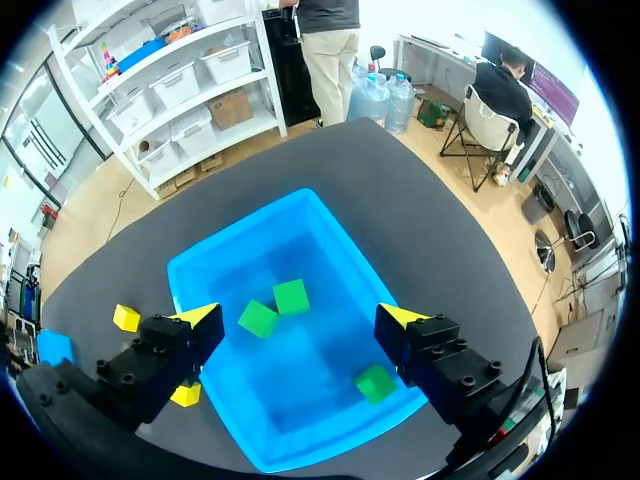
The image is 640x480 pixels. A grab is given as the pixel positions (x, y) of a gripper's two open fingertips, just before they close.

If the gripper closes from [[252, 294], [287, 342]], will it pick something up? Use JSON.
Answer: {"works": true}

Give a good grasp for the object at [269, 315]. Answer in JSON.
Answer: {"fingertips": [[266, 291], [291, 329]]}

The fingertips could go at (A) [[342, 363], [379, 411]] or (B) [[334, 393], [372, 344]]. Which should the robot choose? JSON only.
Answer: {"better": "A", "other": "slips"}

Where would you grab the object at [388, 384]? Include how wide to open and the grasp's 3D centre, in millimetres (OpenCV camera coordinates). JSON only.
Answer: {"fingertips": [[351, 395], [394, 365]], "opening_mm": 53, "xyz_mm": [66, 147, 165]}

